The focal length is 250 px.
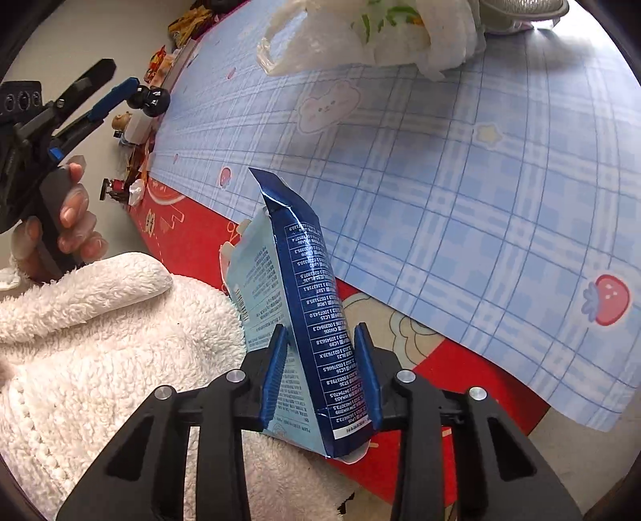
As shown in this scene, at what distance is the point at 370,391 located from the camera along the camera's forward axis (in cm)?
7.4

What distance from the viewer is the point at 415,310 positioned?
0.467 feet

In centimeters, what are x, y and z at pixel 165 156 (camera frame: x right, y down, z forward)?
(-37.2, -26.8, 47.0)

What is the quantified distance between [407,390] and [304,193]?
0.170 m

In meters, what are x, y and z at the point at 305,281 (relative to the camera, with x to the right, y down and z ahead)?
(-0.007, 0.007, 0.116)

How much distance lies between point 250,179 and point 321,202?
0.104 m

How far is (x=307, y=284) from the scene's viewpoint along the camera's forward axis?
116 millimetres

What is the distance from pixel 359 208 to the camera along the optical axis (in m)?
0.168

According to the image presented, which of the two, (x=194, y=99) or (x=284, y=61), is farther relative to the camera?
(x=194, y=99)

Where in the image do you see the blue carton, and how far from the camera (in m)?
(309, 305), 0.112 m

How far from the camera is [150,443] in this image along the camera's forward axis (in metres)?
0.042

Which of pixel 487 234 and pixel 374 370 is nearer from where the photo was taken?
pixel 374 370

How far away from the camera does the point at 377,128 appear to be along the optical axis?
16.0 cm

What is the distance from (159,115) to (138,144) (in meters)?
0.149

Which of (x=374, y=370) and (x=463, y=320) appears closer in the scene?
(x=374, y=370)

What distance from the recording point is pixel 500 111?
0.104 metres

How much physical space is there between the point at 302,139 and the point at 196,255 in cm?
20.8

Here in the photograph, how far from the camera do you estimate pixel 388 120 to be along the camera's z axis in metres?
0.155
